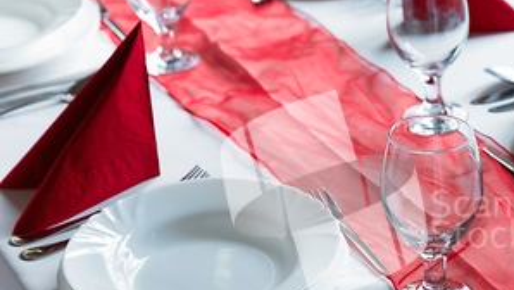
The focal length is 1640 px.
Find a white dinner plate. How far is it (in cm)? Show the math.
Pixel: (200, 263)
Opposite edges: (59, 280), (345, 245)
Apparent span = √((345 - 59)² + (280 - 245)²) = 288 px
Actual span ≈ 25.6 cm
Depth = focal length · actual span / apparent span = 1640 · 25.6 / 288 = 145.8 cm
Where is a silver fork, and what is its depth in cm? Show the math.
Pixel: (85, 218)
Opposite edges: (21, 258), (204, 170)
Apparent span = √((204 - 21)² + (258 - 170)²) = 203 px
Actual span ≈ 18.6 cm
Depth = focal length · actual span / apparent span = 1640 · 18.6 / 203 = 150.3 cm
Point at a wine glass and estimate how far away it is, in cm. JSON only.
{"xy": [432, 208], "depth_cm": 132.5}
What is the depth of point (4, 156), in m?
1.682
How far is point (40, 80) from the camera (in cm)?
186.0
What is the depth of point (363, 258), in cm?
148.7
